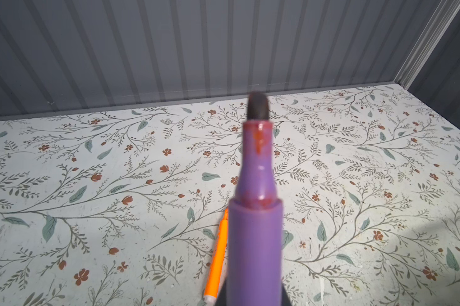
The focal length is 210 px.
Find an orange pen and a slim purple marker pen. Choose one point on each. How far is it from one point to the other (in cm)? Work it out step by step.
Orange pen: at (214, 273), depth ≈ 26.0 cm
Slim purple marker pen: at (254, 286), depth ≈ 5.3 cm
Gap across the image ≈ 10.6 cm
Depth gap = 26.0 − 5.3 = 20.7 cm
Distance = √(gap across the image² + depth gap²) = √(10.6² + 20.7²) = 23.3 cm
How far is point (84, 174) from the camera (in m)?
0.348
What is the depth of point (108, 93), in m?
0.477
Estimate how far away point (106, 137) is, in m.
0.406
